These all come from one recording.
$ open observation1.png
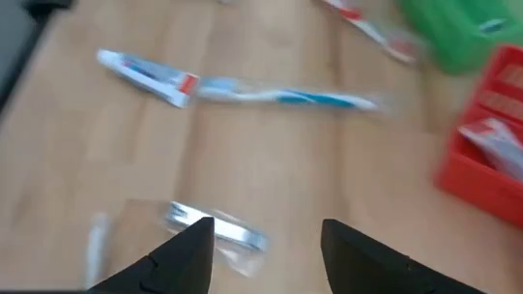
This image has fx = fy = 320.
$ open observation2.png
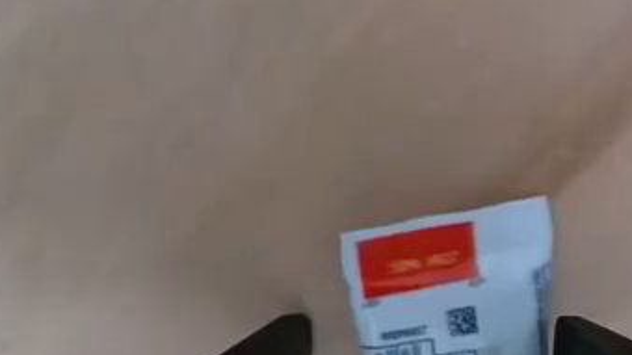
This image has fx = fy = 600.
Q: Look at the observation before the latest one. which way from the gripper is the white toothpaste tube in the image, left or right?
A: left
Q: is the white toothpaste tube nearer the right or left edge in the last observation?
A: right
